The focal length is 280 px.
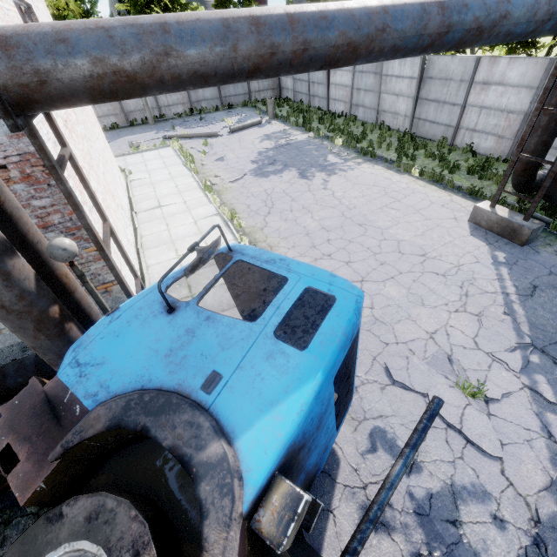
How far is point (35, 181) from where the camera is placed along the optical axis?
4281 millimetres

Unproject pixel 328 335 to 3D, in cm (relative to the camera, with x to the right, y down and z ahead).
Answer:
(43, 49, 238)

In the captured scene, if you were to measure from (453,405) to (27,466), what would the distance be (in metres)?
5.81

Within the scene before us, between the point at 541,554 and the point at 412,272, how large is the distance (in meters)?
5.49

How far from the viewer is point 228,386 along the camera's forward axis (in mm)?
2225

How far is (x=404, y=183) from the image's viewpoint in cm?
1181

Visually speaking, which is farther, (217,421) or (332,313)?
(332,313)

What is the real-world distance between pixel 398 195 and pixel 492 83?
6996mm

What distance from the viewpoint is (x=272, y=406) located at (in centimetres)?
207

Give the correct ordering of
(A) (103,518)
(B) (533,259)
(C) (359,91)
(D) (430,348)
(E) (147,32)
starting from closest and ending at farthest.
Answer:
(A) (103,518), (E) (147,32), (D) (430,348), (B) (533,259), (C) (359,91)

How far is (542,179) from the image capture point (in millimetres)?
8578

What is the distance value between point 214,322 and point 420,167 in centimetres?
1372

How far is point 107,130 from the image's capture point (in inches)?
922

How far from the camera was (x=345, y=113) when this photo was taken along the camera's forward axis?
20.8m

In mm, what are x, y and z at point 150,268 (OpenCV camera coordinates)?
(-3956, -311, 8641)

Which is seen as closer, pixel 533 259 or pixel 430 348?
pixel 430 348

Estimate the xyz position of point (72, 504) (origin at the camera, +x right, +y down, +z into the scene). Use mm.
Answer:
(-1449, 1590, 1961)

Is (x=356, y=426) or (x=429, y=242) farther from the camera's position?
(x=429, y=242)

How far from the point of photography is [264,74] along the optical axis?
296 cm

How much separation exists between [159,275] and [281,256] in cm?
630

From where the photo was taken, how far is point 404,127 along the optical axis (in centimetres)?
1678

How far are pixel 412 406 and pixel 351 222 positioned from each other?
21.1ft

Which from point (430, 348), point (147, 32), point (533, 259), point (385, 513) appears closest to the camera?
point (147, 32)
